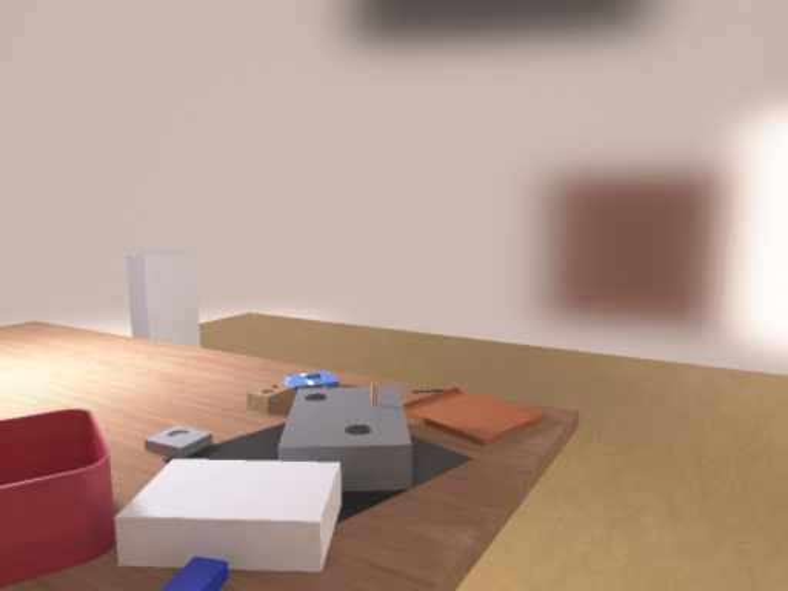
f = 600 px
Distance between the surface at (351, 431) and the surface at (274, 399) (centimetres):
24.2 cm
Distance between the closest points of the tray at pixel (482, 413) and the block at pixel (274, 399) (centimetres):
16.4 cm
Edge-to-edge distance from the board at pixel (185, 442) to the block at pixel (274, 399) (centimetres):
12.2 cm
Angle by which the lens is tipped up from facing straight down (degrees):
81 deg
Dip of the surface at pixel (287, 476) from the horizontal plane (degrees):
0 deg
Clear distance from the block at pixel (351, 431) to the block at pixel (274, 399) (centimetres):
6.7 cm
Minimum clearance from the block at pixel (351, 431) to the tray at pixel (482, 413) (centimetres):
1.9 cm
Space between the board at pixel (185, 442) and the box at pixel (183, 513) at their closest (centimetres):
11.3 cm
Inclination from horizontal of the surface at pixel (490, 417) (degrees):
0 deg
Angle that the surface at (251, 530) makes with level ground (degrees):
90 deg
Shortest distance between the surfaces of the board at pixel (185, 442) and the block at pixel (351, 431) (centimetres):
10.9 cm
